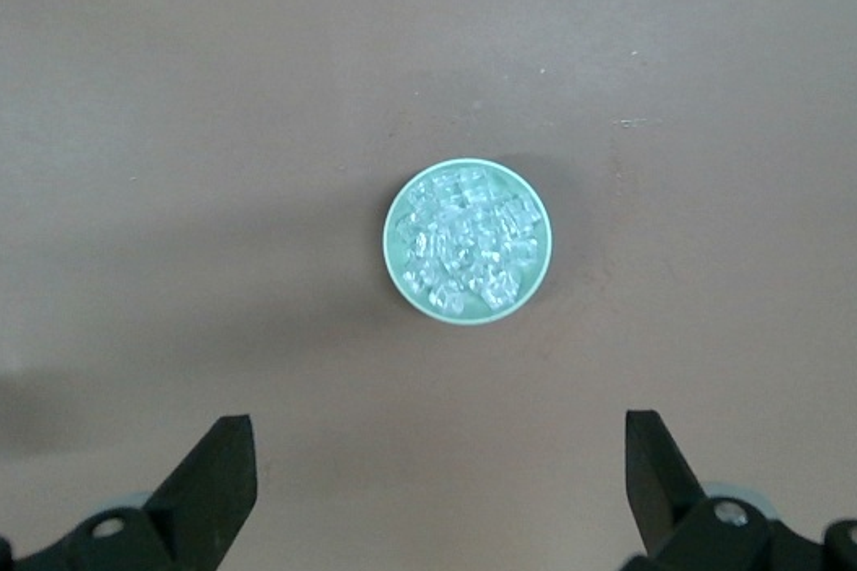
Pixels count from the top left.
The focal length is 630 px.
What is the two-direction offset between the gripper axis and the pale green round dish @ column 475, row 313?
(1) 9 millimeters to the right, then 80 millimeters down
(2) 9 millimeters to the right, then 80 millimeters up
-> (1) 9 millimeters to the right, then 80 millimeters down
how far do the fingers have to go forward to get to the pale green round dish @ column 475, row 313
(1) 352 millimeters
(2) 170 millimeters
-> (1) 352 millimeters
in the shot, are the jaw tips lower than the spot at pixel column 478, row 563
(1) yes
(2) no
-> (2) no
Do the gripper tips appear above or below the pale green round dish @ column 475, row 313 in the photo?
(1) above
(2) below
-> (2) below
